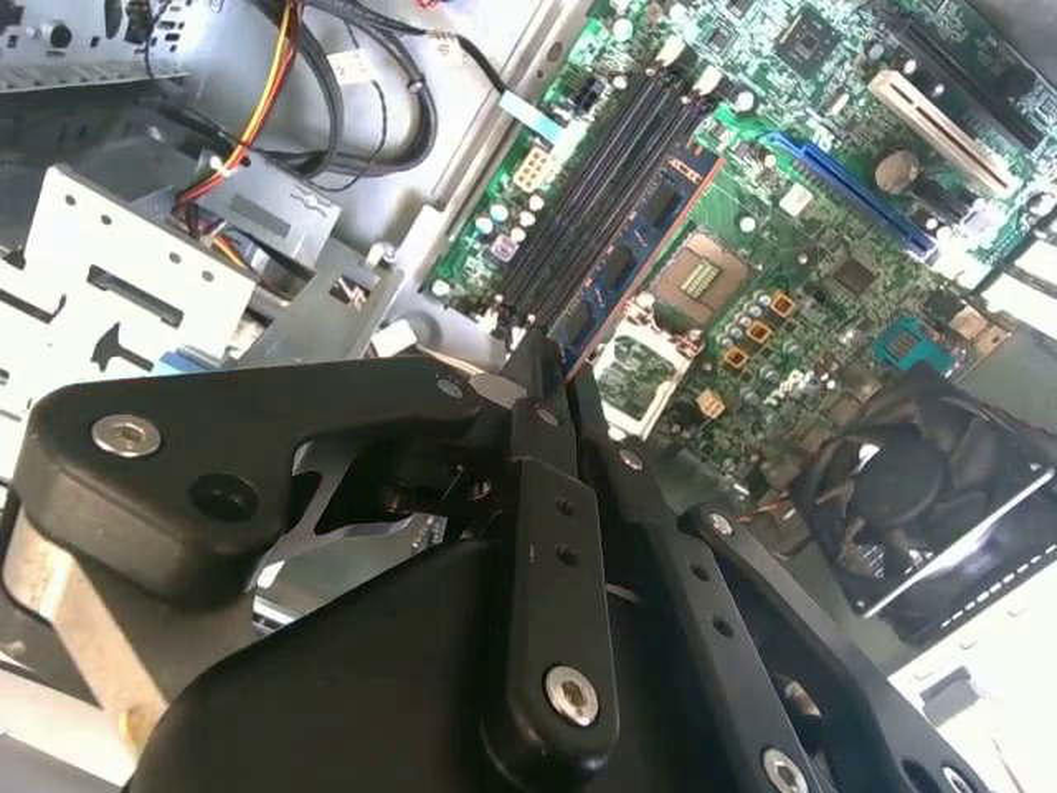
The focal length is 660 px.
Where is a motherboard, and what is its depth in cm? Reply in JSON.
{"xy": [739, 205], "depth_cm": 32.4}
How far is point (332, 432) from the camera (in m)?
0.087
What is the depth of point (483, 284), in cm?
34.5
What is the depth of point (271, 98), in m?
0.258
